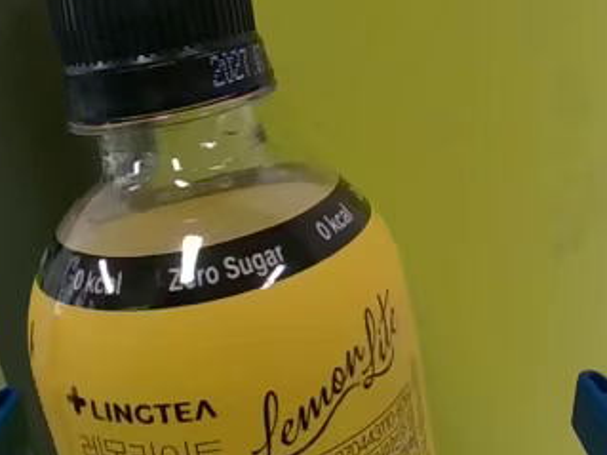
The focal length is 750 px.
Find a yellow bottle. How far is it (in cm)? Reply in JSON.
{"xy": [229, 387], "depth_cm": 9.7}
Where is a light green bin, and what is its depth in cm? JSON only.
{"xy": [474, 37], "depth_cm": 19.3}
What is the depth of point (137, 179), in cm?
10.9
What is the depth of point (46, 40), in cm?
30.3
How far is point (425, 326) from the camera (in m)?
0.226
